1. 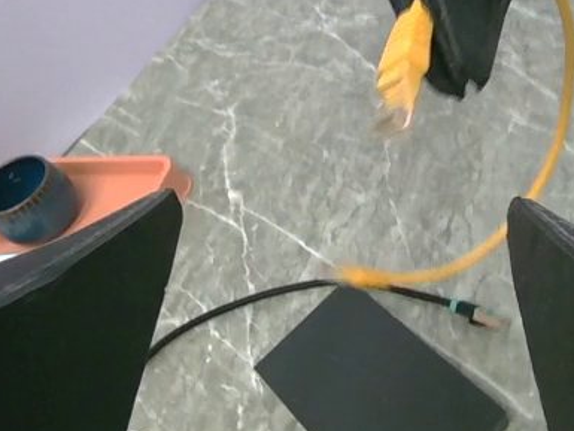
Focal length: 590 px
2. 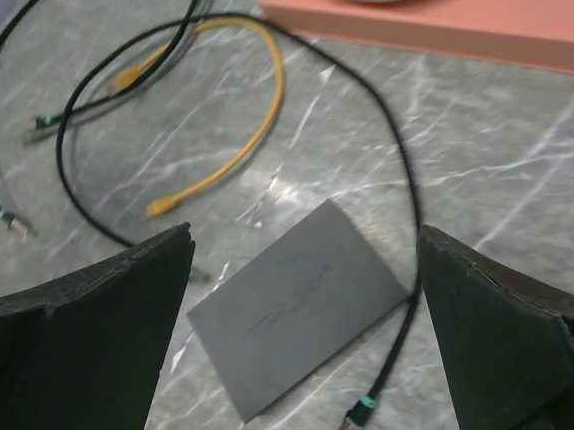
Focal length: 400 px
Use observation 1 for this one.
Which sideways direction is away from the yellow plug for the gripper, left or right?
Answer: left
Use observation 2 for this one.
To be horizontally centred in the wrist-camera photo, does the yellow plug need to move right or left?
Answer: right
